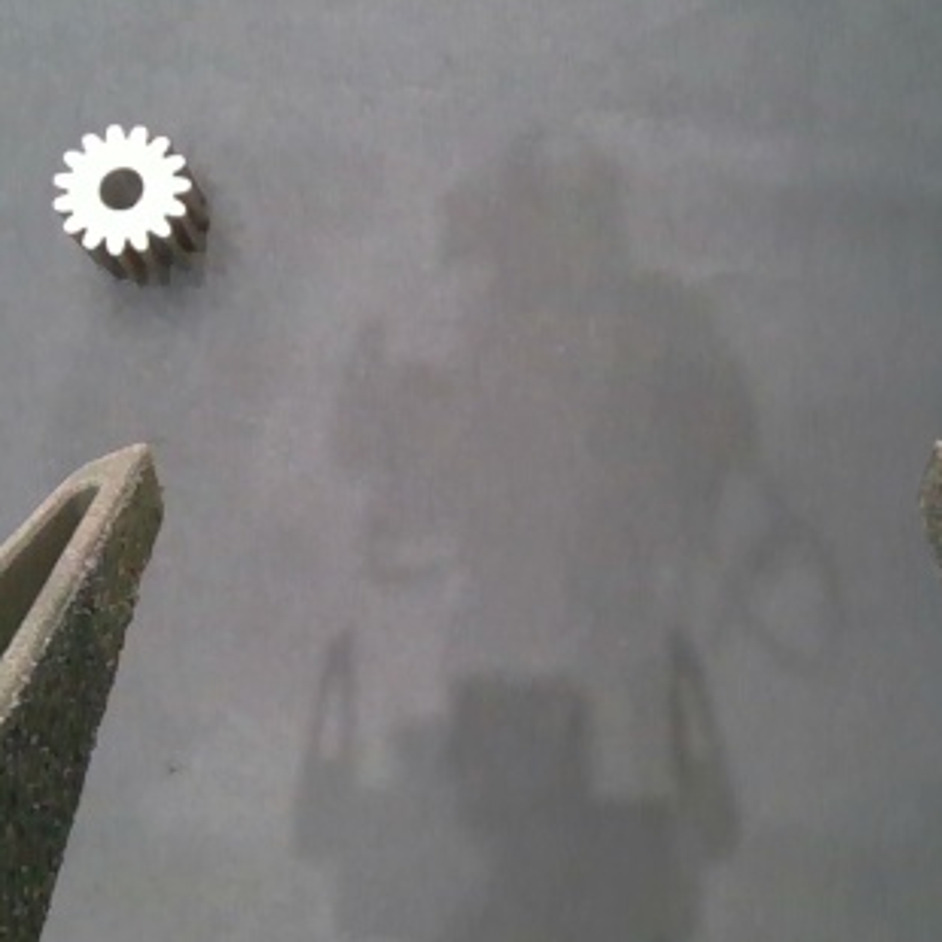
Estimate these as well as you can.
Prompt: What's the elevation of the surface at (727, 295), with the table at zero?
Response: roughly 0.0 centimeters

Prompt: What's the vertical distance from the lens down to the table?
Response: roughly 30.9 centimeters

